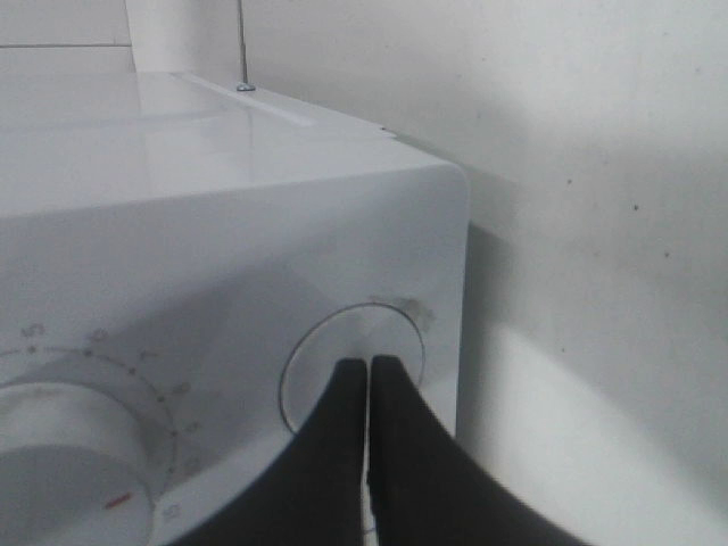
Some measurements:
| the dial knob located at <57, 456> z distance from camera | 3.4 in |
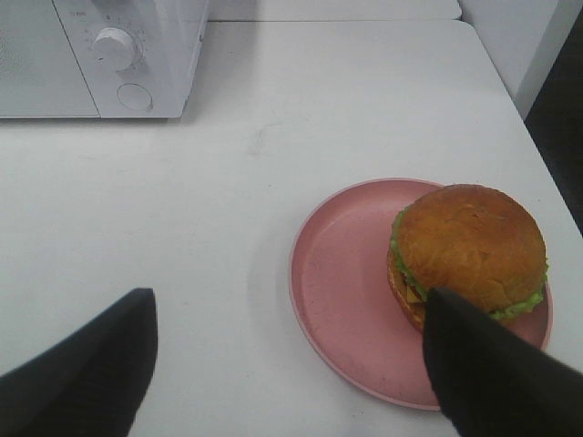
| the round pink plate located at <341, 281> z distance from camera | 15.2 in |
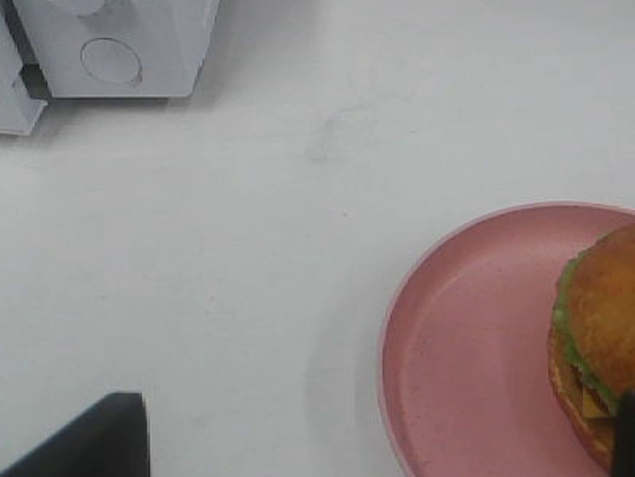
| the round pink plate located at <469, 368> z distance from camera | 15.1 in |
